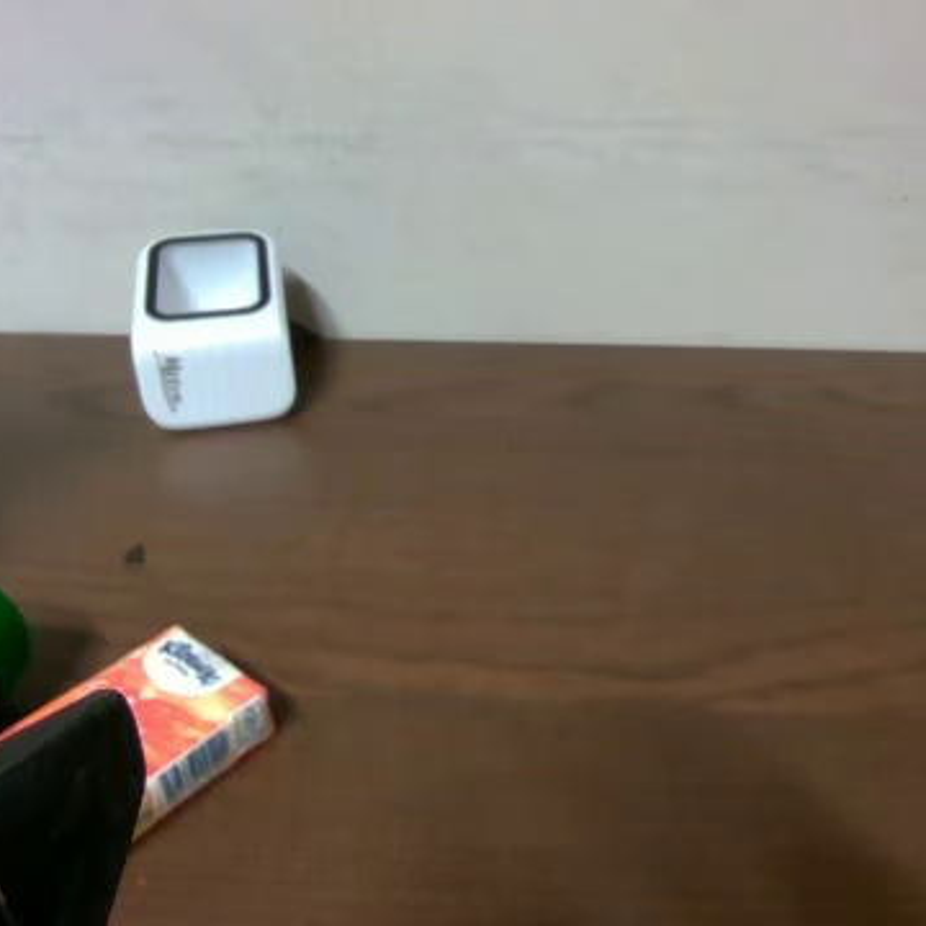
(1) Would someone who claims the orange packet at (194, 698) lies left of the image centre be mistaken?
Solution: no
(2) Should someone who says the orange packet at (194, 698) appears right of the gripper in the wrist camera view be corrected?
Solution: yes
